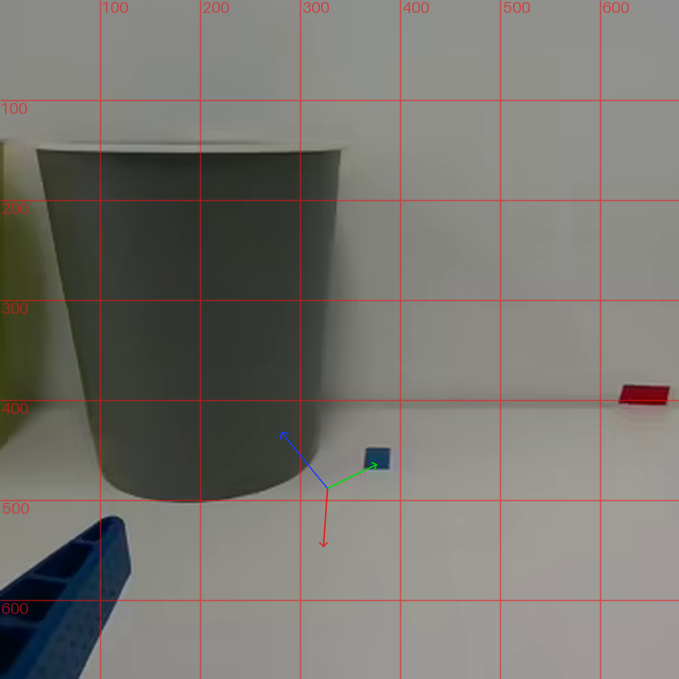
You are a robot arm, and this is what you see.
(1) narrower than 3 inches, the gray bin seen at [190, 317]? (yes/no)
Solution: no
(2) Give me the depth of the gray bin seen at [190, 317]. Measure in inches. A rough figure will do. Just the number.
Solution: 18
